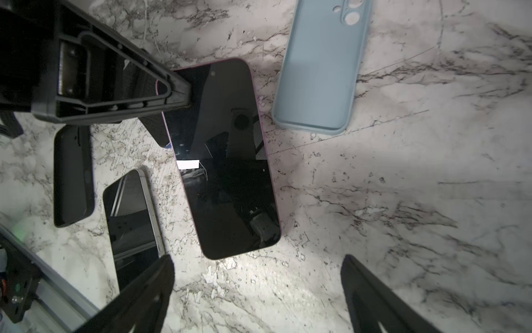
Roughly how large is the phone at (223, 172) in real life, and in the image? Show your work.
Actual span ~ 14.3 cm
Opposite edges: (201, 65), (241, 253)
Span in pixels = sqrt((241 - 201)**2 + (253 - 65)**2) = 192 px
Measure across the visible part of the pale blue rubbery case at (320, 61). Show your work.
Actual span ~ 7.6 cm
Opposite edges: (285, 54), (357, 70)
Span in pixels = sqrt((357 - 285)**2 + (70 - 54)**2) = 74 px
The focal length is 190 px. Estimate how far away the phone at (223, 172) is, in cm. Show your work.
Distance from the camera = focal length * actual span / span in pixels = 190 * 14.3 / 192 = 14.2 cm
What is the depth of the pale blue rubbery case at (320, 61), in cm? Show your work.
Distance from the camera = focal length * actual span / span in pixels = 190 * 7.6 / 74 = 19.5 cm
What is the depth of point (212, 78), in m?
0.138
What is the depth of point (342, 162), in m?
0.171
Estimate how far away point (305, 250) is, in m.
0.169
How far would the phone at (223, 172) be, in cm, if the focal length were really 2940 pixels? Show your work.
Distance from the camera = focal length * actual span / span in pixels = 2940 * 14.3 / 192 = 219.0 cm
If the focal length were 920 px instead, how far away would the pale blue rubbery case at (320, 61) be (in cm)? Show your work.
Distance from the camera = focal length * actual span / span in pixels = 920 * 7.6 / 74 = 94.5 cm
